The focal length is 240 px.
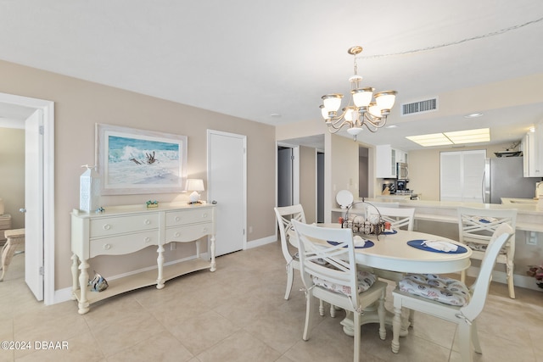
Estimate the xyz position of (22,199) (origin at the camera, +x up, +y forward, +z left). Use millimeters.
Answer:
(-377, 4812, 5034)

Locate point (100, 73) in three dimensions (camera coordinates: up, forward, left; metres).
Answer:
(1.11, 2.45, 1.76)

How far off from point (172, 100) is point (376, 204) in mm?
3150

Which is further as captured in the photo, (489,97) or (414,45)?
(489,97)

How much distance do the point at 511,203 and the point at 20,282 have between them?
6.95 metres

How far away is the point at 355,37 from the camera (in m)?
1.82

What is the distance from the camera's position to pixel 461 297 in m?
1.57

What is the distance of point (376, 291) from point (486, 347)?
934 millimetres

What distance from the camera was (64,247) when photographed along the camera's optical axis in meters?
2.49

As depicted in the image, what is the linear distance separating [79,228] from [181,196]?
128 centimetres

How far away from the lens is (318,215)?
609cm

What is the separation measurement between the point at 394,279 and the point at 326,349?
2.92 feet

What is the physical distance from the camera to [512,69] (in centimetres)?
230

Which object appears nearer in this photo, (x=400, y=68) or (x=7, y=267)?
(x=400, y=68)

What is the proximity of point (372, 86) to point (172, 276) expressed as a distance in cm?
327

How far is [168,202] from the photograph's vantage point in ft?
10.7

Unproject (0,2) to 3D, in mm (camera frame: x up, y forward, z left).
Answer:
(1116, 1484, 1690)

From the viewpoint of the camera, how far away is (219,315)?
2.22m

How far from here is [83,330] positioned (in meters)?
2.00

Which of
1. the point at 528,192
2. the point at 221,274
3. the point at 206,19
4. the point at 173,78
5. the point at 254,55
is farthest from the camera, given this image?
the point at 528,192

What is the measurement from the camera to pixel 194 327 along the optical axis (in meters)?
2.04

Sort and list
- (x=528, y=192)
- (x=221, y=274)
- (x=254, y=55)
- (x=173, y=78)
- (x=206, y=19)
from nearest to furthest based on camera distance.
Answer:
(x=206, y=19), (x=254, y=55), (x=173, y=78), (x=221, y=274), (x=528, y=192)

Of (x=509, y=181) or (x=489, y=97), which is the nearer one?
(x=489, y=97)
